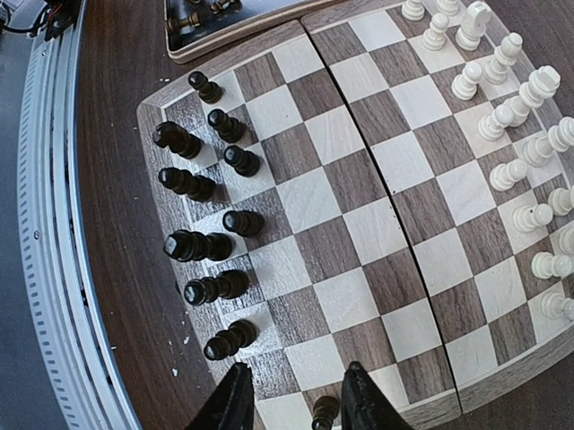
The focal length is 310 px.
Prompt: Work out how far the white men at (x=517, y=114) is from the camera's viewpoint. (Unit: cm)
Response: Approximately 13.8 centimetres.

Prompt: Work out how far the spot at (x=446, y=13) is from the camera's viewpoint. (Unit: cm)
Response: Approximately 16.5 centimetres.

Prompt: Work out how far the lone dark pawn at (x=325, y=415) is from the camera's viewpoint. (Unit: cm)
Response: Approximately 14.1 centimetres.

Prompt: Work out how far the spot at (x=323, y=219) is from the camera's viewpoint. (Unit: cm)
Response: Approximately 17.1 centimetres.

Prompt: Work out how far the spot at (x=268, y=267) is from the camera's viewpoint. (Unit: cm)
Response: Approximately 17.5 centimetres.

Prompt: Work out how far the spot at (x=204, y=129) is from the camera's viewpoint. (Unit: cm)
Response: Approximately 19.5 centimetres.

